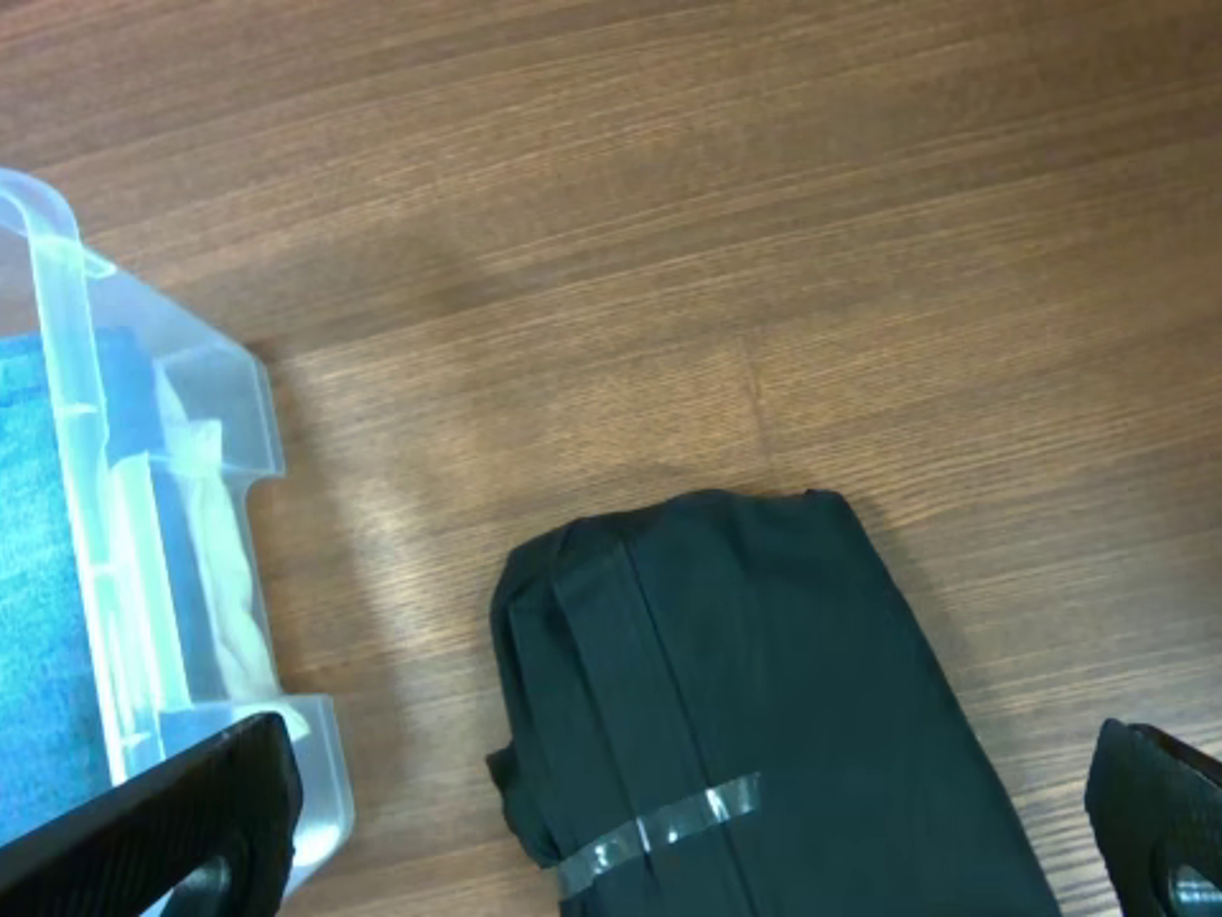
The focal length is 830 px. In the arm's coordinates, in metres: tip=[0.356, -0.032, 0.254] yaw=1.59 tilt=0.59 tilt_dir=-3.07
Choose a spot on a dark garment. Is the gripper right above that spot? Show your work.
Dark garment: pixel (711, 648)
Where the gripper would land: (735, 639)
Gap right in the image ≈ -0.009 m
Gap up in the image ≈ -0.003 m
Image right, in the arm's axes = (cos(yaw), sin(yaw)) = (cos(1.59), sin(1.59)) = (-0.019, 1.000)
Image up, in the arm's axes = (-sin(yaw), cos(yaw)) = (-1.000, -0.019)
Move = gap right * image right + gap up * image up = -0.009 * (-0.019, 1.000) + (-0.003) * (-1.000, -0.019) = (0.003, -0.009) m
New position = tip + move = (0.356, -0.032) + (0.003, -0.009) = (0.359, -0.041) m
Length of the move = sqrt(0.003^2 + (-0.009)^2) = 0.009 m
Lined up (within 0.02 m)? 0.009 < 0.02, so yes
